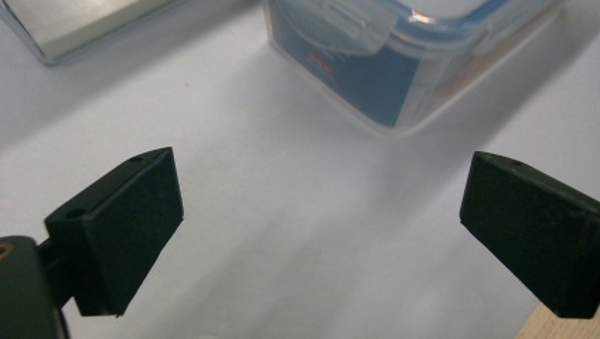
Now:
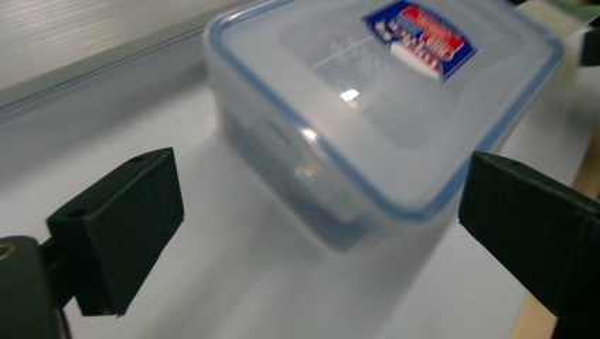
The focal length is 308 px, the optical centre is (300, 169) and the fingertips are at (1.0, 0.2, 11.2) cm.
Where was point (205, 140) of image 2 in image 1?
[259, 48]
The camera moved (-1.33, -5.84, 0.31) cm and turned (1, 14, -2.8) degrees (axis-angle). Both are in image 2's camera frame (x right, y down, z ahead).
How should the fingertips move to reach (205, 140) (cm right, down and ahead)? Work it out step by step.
Match in image 1: (259, 48)
Lens distortion: small
Without the rotation = (259, 48) rotated by (-1, -14, 2.8) degrees = (185, 43)
Shift in y = 43 - 140 = -97 px
Pixels from centre = 43 - 169 = -126 px
Depth = (focal length * move down - pixels from centre * move ahead) / shift = (308 * (-5.84) - (-126) * 0.31) / (-97) = (-1798.72 - (-39.06)) / (-97) = -1759.66 / (-97) = 18.1 cm
Right of the camera = (x - centre x) * depth / focal length = (205 - 300) * 18.1 / 308 = -5.6 cm
Down from the camera = (y - centre y) * depth / focal length = (140 - 169) * 18.1 / 308 = -1.7 cm
Offset = (right, down, depth) - fingertips = (-5.6, -1.7, 18.1) - (1.0, 0.2, 11.2) = (-6.6, -1.9, 6.9) cm
Would closing now pinch that exact spot? no
